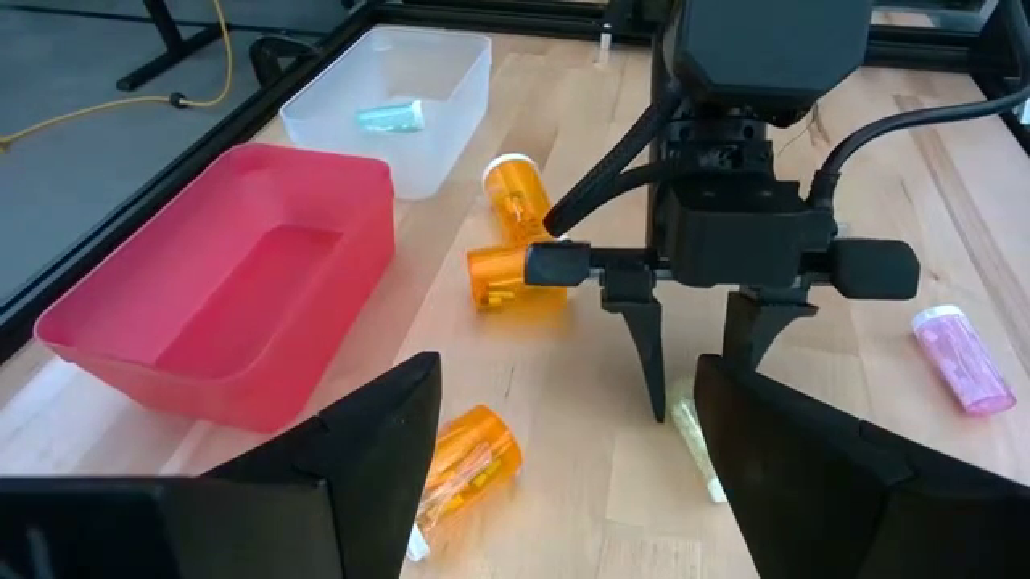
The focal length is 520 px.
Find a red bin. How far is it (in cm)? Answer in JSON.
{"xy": [205, 320], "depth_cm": 35.1}
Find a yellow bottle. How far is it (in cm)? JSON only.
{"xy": [477, 455], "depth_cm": 25.5}
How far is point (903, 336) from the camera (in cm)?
33.9
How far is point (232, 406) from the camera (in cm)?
26.8
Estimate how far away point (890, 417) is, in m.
0.299
